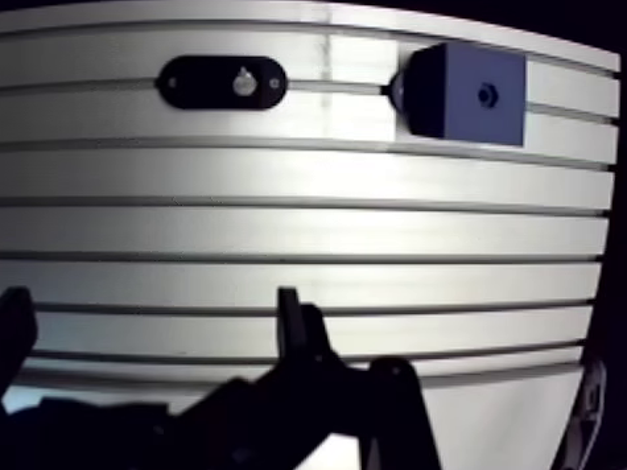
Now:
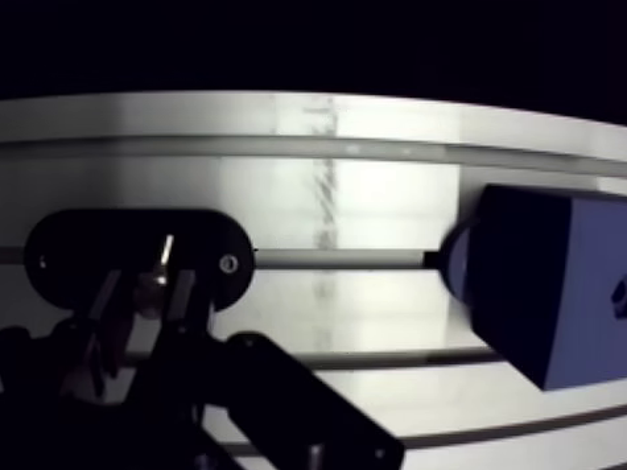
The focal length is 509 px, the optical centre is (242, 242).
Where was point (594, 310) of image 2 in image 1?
[468, 99]
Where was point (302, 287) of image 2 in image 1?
[313, 100]
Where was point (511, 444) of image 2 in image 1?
[447, 217]
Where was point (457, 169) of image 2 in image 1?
[396, 42]
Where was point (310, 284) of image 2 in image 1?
[317, 98]
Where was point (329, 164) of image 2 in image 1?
[327, 37]
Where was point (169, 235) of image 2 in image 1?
[242, 67]
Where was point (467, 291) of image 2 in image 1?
[405, 105]
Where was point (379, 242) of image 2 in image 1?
[354, 78]
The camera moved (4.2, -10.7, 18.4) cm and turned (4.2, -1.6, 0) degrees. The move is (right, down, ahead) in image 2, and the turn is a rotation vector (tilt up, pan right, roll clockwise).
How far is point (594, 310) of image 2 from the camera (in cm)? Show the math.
Same point in image 1: (468, 99)
Lens distortion: too large to triangulate
Estimated depth ~ 15.9 cm
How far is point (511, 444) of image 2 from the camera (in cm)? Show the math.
Same point in image 1: (447, 217)
Lens distortion: too large to triangulate
Estimated depth ~ 24.6 cm
